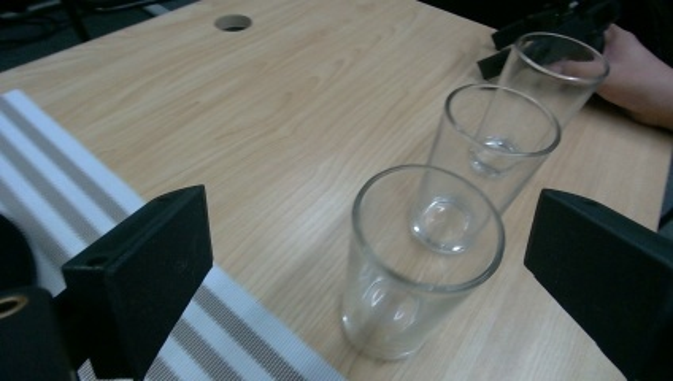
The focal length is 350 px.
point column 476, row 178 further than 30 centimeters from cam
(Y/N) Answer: N
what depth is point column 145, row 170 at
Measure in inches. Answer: That's 11.5 inches.
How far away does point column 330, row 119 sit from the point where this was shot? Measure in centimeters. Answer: It's about 34.8 centimeters away.
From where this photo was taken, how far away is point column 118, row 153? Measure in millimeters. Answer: Maybe 304 millimeters.
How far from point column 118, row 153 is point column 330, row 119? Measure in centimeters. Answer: Best guess: 19.7 centimeters.
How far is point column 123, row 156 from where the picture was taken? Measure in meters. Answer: I'd estimate 0.301 meters.
